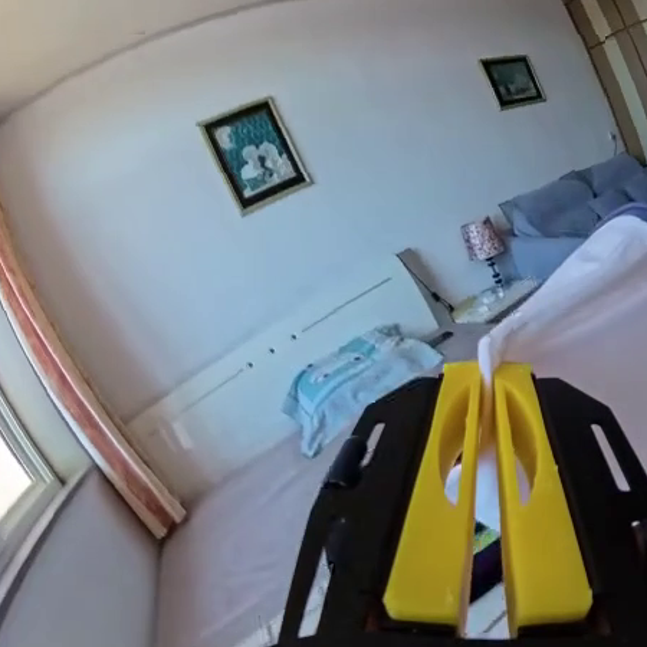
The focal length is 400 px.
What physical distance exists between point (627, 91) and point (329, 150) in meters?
3.175

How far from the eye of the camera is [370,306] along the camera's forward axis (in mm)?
2556

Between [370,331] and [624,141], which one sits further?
[624,141]

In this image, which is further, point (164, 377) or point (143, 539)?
point (164, 377)

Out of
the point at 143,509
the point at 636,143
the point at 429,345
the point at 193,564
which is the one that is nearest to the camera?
the point at 193,564

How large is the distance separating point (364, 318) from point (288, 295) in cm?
49.3

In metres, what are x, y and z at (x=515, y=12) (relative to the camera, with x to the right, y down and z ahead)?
(1.456, -2.988, 2.862)

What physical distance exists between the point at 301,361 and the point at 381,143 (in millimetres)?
1549

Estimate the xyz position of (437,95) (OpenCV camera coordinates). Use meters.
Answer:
(0.729, -1.741, 2.730)

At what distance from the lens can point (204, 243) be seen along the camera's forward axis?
244.5 centimetres

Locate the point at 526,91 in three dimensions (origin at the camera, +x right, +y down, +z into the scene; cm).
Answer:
(157.9, -210.4, 290.6)

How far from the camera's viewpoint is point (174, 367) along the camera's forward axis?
240.7 cm

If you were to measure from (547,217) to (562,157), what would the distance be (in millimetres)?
931

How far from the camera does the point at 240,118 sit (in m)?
2.469

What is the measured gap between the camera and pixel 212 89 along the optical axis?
7.975ft

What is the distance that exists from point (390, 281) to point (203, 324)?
3.885ft

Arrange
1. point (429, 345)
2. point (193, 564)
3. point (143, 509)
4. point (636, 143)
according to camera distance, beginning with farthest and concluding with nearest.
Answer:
point (636, 143) > point (429, 345) > point (143, 509) > point (193, 564)

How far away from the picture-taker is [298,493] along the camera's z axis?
1.647 meters

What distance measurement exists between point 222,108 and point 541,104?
261.0cm

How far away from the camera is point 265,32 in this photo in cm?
248.4

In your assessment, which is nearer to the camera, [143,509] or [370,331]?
[143,509]

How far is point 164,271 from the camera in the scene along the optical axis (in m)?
2.394

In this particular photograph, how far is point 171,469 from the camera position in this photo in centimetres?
230.8
